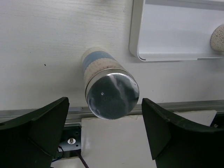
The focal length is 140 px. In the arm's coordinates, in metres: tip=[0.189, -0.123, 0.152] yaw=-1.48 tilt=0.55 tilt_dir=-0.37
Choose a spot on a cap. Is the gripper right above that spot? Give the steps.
Cap: pixel (112, 92)
Spot straight below the gripper: (104, 100)
Offset right in the picture: about 0.007 m
Offset up in the picture: about 0.011 m
Picture right, in the arm's axes = (cos(yaw), sin(yaw)) = (cos(-1.48), sin(-1.48)) = (0.091, -0.996)
Picture up, in the arm's axes = (-sin(yaw), cos(yaw)) = (0.996, 0.091)
Move = offset right * picture right + offset up * picture up = 0.007 * (0.091, -0.996) + 0.011 * (0.996, 0.091) = (0.012, -0.006) m
Target = tip + move = (0.189, -0.123) + (0.012, -0.006) = (0.201, -0.129) m
Distance to move = sqrt(0.012^2 + (-0.006)^2) = 0.013 m
Lined up (within 0.02 m)? 0.013 < 0.02, so yes
